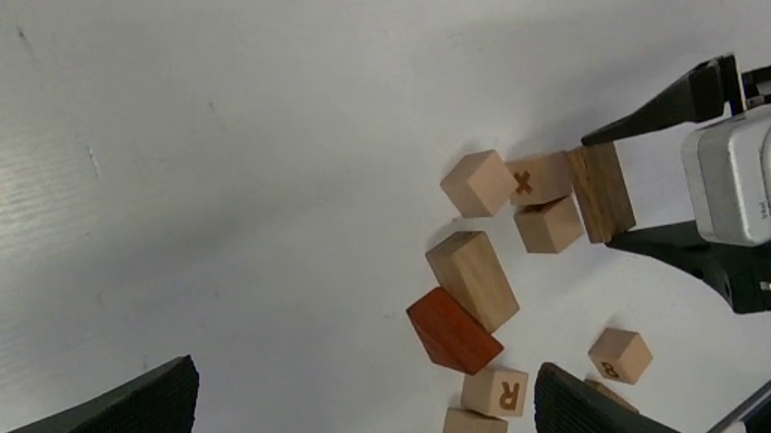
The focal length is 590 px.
Q1. What's the depth of the plain cube at (479, 185) in this frame in mm? Roughly is fine.
A1. The camera is 355 mm from the plain cube at (479, 185).

Q2. Give me the width of the plain cube at (479, 185), please. Report lengths in mm. Roughly is fine.
A2. Looks like 39 mm.

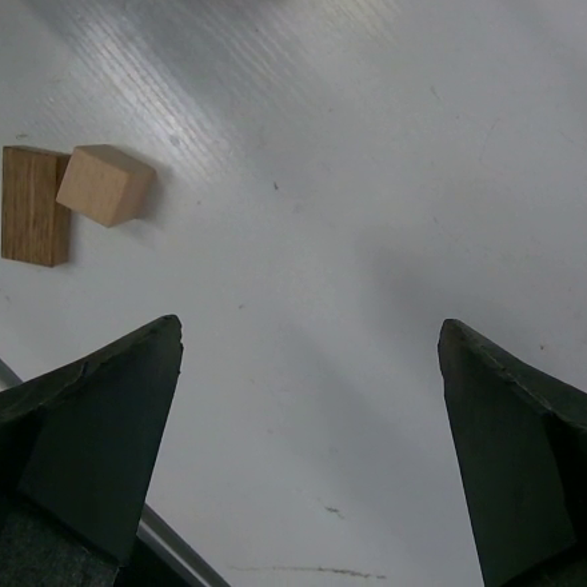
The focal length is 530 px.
Q3. What's the depth of the tan cube at (107, 183) in this frame in mm? Roughly is fine.
A3. The camera is 246 mm from the tan cube at (107, 183).

Q4. Give me the width of the tan cube at (107, 183), please. Report lengths in mm. Roughly is fine.
A4. Looks like 38 mm.

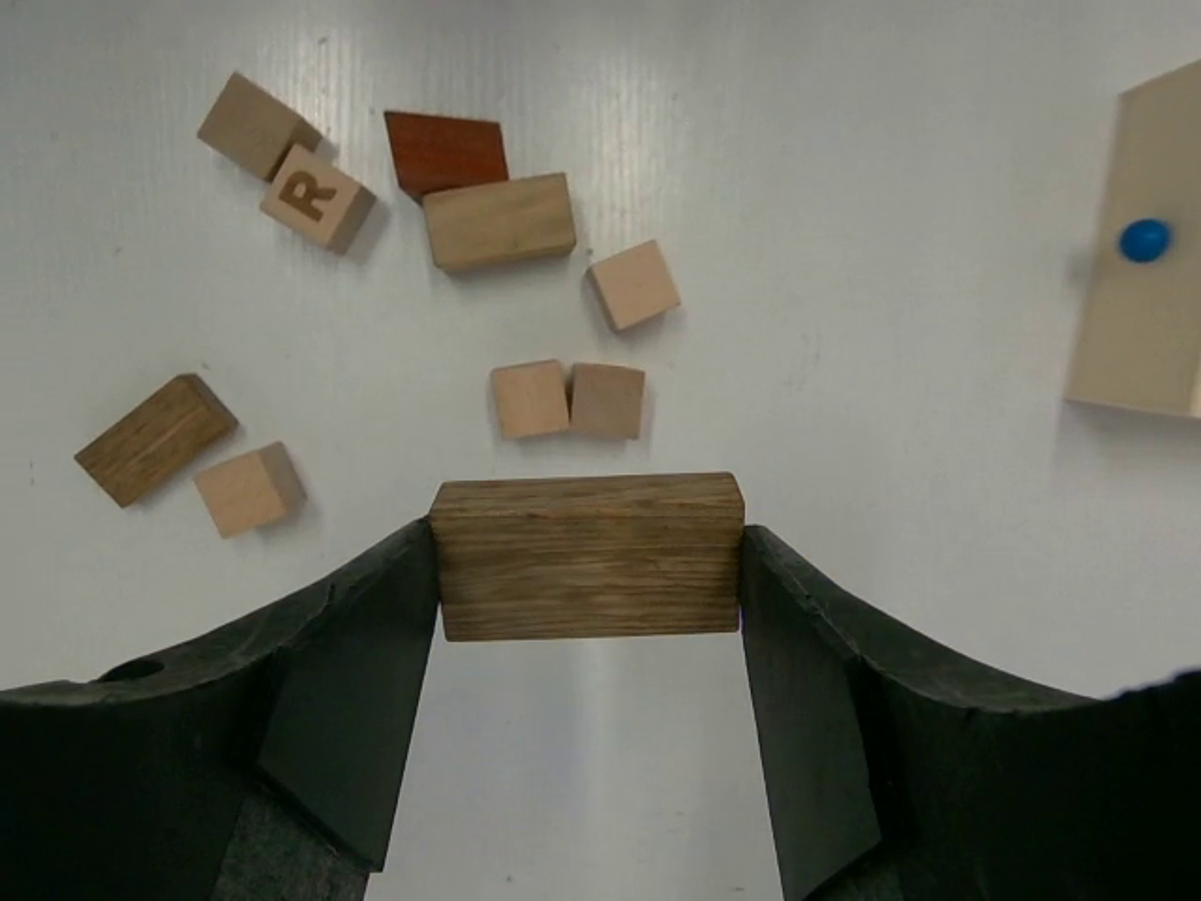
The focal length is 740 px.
Q5. What's the depth of the cube at (635, 286) in this frame in mm? Roughly is fine.
A5. The camera is 311 mm from the cube at (635, 286).

Q6. Give me the width of the cube at (635, 286), please. Report lengths in mm. Roughly is fine.
A6. Looks like 30 mm.

